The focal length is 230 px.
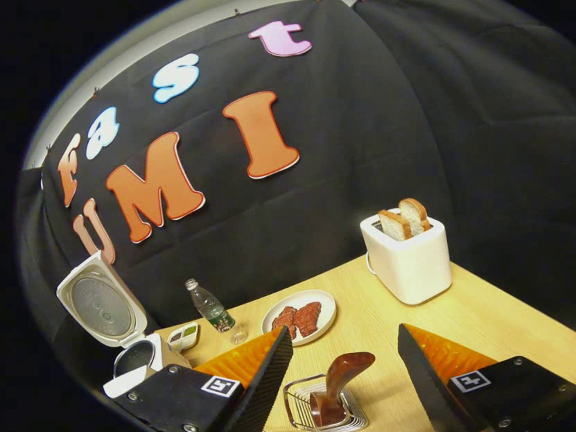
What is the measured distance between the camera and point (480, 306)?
9.45 inches

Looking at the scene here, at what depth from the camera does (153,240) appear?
2.210 ft

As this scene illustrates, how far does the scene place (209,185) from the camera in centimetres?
64.4

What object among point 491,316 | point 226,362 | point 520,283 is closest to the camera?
point 226,362

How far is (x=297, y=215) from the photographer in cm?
67.2

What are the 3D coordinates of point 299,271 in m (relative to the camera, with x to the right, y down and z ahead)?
(0.032, 0.205, 0.710)

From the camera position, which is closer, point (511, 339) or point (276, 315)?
point (511, 339)

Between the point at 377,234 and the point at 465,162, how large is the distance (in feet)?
1.49

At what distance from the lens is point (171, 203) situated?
25.43 inches

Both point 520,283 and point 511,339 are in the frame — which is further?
point 520,283

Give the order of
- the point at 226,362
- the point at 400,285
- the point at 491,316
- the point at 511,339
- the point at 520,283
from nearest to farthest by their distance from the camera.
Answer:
1. the point at 226,362
2. the point at 511,339
3. the point at 491,316
4. the point at 400,285
5. the point at 520,283

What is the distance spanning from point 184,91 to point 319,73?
0.44 meters

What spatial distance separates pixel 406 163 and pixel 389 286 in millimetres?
468

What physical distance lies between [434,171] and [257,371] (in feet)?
2.64

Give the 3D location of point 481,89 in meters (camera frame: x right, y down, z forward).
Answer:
(0.488, -0.427, 0.339)

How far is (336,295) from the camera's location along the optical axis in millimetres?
517

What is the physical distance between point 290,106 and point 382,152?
0.33 meters

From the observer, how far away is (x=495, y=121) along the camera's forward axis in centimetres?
34.7

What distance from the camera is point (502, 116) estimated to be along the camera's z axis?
317 mm

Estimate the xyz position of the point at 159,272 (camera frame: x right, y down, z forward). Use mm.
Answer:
(-490, 215, 703)

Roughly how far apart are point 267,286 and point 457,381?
0.71 m

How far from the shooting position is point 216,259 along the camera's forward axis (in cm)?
69.7

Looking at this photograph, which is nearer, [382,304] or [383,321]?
[383,321]
